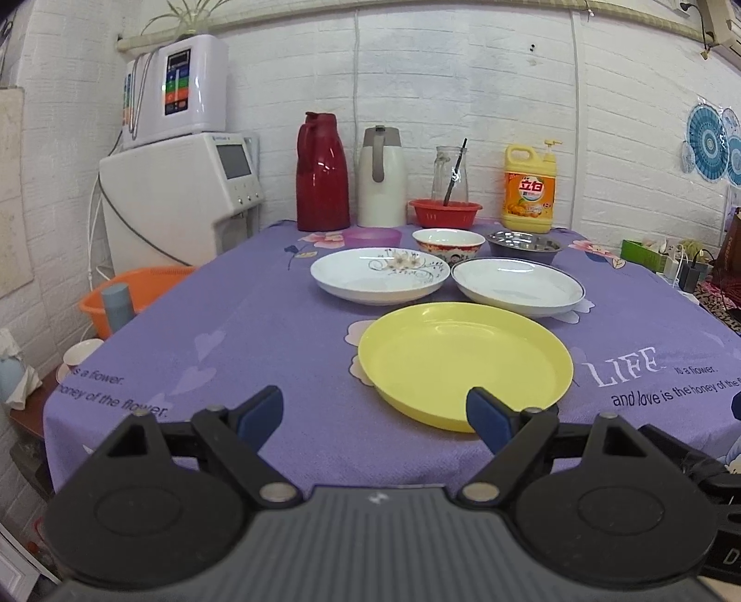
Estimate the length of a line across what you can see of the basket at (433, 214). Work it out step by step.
Actual span ≈ 14.3 cm
Opposite edges: (416, 213), (475, 215)
Span in the image = √((475 − 416)² + (215 − 213)²) = 59 px
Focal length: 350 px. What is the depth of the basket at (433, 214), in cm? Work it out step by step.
Distance from the camera = focal length × actual span ÷ span in the image = 350 × 14.3 ÷ 59 = 84.8 cm
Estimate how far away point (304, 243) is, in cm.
67.0
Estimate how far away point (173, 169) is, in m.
0.683
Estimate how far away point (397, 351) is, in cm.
30.7
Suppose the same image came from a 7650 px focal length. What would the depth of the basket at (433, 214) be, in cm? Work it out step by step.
Distance from the camera = focal length × actual span ÷ span in the image = 7650 × 14.3 ÷ 59 = 1854.2 cm
